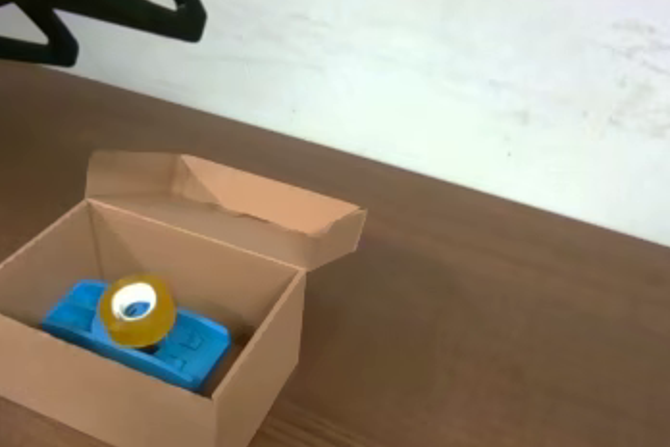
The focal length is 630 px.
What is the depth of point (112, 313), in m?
0.445
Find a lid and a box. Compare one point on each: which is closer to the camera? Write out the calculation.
Lid: at (268, 216), depth ≈ 59.0 cm
Box: at (181, 218), depth ≈ 51.1 cm
Comparison: 51.1 < 59.0
Answer: box
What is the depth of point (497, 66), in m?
0.639
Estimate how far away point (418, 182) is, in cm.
73.7
